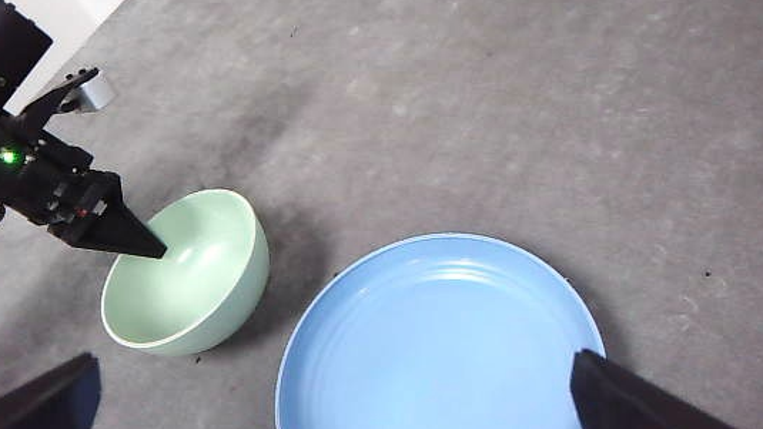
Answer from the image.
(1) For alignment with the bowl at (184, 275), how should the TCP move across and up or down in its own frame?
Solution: left: 12.2 cm and down: 16.0 cm
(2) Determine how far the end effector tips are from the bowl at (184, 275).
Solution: approx. 41.5 cm
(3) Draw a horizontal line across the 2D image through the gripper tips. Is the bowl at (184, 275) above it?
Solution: yes
